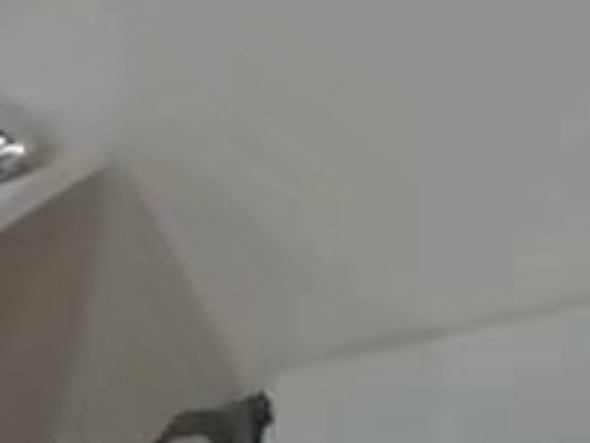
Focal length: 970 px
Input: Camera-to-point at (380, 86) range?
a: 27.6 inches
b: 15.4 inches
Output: a
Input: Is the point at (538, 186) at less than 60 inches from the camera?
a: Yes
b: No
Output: a
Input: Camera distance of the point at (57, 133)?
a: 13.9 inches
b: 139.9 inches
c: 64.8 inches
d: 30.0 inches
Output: d
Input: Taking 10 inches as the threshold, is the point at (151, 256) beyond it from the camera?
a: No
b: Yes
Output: b
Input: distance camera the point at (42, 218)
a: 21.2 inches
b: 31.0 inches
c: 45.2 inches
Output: b
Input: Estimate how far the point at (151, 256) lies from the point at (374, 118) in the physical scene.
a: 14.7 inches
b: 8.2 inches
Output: b
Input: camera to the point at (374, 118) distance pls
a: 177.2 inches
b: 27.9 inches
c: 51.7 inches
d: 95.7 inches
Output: b
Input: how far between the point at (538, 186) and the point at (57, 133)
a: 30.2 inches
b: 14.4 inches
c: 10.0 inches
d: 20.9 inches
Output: b
